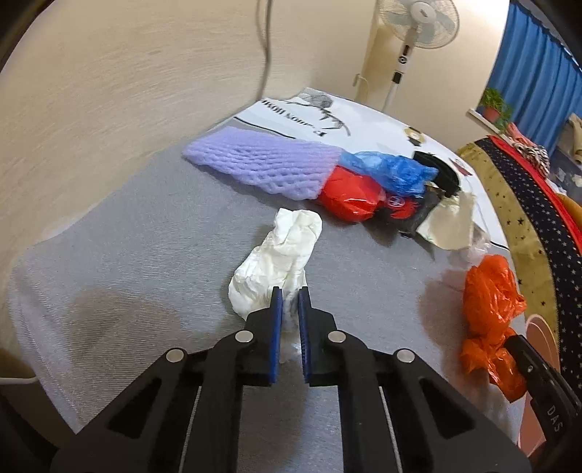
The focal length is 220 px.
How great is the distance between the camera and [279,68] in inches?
12.73

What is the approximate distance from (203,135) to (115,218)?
0.159m

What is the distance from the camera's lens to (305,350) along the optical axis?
0.074m

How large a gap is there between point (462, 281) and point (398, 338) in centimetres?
11.5

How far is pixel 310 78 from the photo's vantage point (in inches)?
18.55

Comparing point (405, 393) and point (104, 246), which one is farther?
point (104, 246)

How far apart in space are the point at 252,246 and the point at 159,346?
0.096 meters

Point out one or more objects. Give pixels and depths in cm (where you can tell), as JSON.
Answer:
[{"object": "grey table", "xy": [145, 276], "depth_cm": 12.8}, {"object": "crumpled white tissue", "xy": [278, 258], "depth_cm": 13.6}, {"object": "blue bag", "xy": [393, 169], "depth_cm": 19.6}, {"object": "purple foam net", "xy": [262, 160]}, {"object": "red bag", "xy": [349, 196], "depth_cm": 18.3}, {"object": "fan", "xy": [415, 32]}]

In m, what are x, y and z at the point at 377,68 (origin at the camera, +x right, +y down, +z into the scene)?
(0.556, -1.088, 1.062)

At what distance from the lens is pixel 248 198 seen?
7.64 inches

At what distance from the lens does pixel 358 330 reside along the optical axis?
13.6 cm

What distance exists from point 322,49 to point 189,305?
2.050 ft

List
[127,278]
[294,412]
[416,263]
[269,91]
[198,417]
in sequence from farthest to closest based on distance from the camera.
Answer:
1. [269,91]
2. [416,263]
3. [127,278]
4. [294,412]
5. [198,417]

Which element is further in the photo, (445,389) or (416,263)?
(416,263)

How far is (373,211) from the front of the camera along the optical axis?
0.199 m

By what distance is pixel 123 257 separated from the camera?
0.427 ft

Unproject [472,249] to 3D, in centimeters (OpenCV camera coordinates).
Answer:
(20.6, 1.3, 19.3)

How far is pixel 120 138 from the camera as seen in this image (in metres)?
0.146
